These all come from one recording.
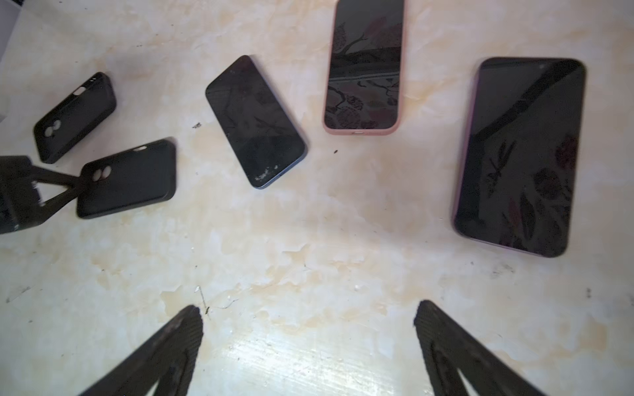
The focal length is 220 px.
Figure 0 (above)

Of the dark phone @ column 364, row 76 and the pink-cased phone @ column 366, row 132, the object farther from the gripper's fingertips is the dark phone.
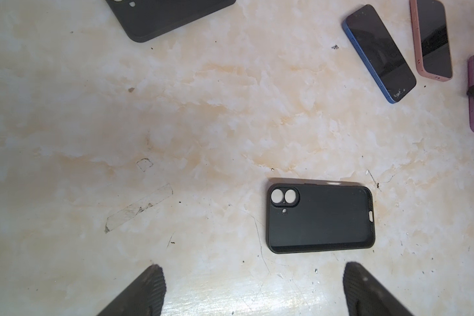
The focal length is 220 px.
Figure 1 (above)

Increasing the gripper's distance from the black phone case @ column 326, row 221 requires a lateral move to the left.
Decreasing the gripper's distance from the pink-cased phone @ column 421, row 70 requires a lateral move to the right.
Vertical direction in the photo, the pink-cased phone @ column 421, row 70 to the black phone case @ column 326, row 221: down.
